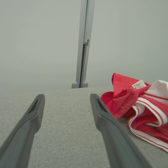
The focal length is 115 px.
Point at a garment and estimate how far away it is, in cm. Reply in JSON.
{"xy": [159, 112], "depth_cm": 19.5}
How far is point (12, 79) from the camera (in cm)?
67.2
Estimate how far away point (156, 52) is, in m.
0.77
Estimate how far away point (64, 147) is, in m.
0.21
